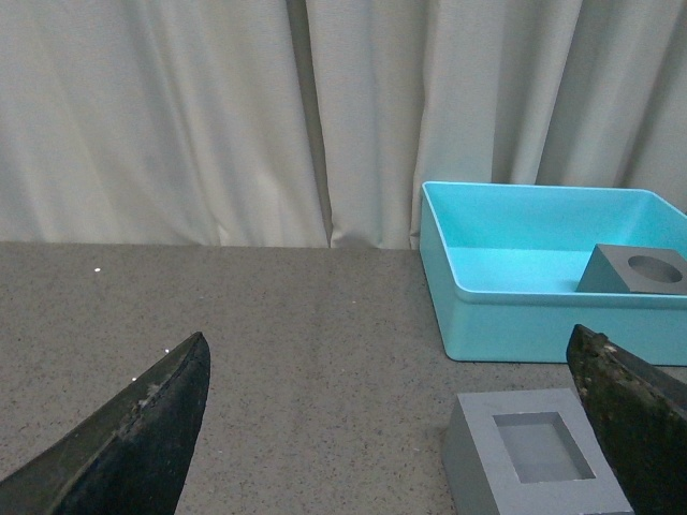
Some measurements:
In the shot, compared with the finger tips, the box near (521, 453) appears lower.
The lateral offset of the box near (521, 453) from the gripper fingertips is 11.5 centimeters to the right.
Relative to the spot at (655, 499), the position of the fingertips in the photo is higher.
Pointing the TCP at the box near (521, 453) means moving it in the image down.
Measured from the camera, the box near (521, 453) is 29.8 centimeters away.
